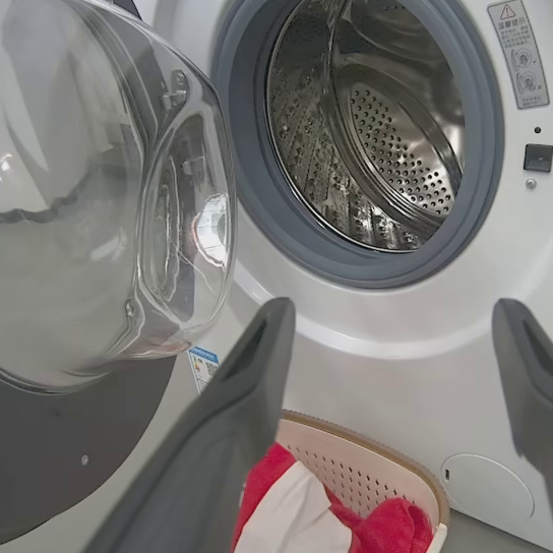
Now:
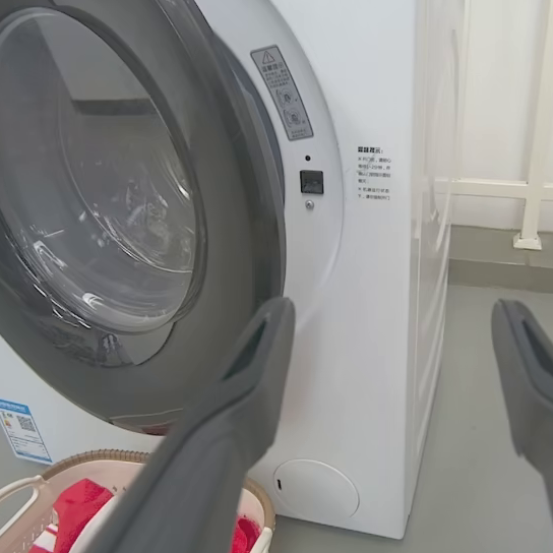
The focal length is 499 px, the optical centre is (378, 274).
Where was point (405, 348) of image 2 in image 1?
out of view
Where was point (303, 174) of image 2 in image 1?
[529, 148]
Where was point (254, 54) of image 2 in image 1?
[492, 8]
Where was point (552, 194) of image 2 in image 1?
out of view
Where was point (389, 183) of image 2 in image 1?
out of view
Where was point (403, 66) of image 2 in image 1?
out of view
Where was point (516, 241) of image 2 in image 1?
out of view
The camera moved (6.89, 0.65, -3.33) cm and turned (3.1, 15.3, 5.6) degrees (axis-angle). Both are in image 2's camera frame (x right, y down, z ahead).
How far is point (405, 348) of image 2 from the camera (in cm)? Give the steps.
Same point in image 1: out of view, so can't triangulate
Estimated depth ≈ 48.2 cm
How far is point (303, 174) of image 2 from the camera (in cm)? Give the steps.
Same point in image 1: (529, 148)
Lens distortion: small
Corrected for the turn = (529, 148) rotated by (-3.1, -15.3, -5.6) degrees = (380, 174)
Shift in x = 380 - 303 = 77 px
Pixels from centre = 380 - 378 = 2 px
Depth = (focal length × move right - pixels from centre × move ahead) / shift = (499 × 6.89 - 2 × (-3.33)) / 77 = (3438.11 - (-6.66)) / 77 = 3444.77 / 77 = 44.7 cm
